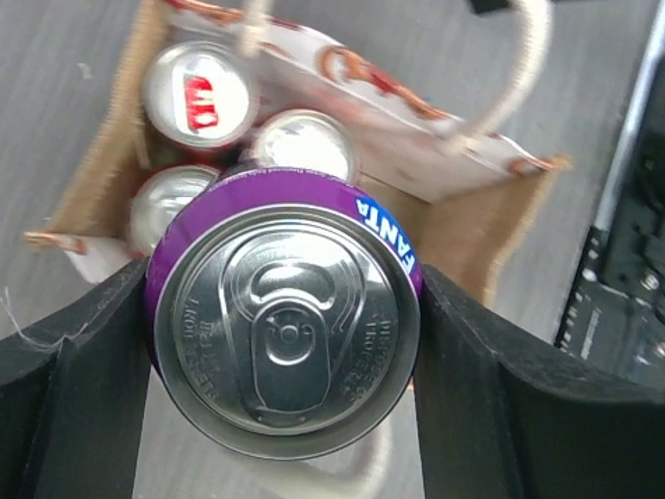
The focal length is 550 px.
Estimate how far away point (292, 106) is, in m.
0.32
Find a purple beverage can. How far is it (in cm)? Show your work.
Pixel: (282, 284)
Endpoints: (272, 457), (291, 170)
Span in the image = sqrt((291 - 272)^2 + (457 - 170)^2) = 288 px
True span: about 5.9 cm
Distance = focal length * true span / span in the image = 550 * 5.9 / 288 = 11.3 cm
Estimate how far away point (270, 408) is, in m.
0.11
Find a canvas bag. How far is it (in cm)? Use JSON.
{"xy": [470, 197], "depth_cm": 32.1}
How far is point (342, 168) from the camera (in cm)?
28.6
